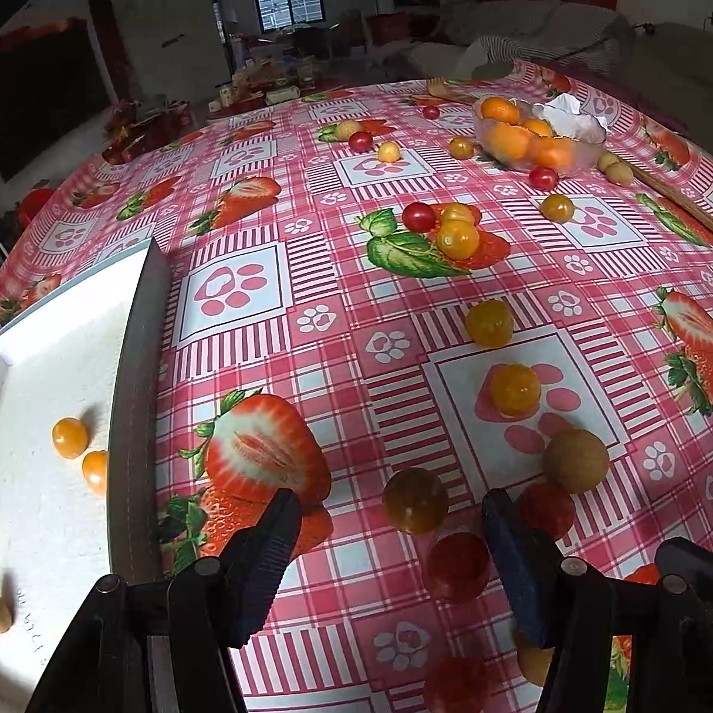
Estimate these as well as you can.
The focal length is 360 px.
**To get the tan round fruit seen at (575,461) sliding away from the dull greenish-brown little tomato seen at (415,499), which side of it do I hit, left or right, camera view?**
left

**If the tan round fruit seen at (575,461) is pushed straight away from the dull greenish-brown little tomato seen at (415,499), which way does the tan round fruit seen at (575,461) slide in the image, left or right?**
right

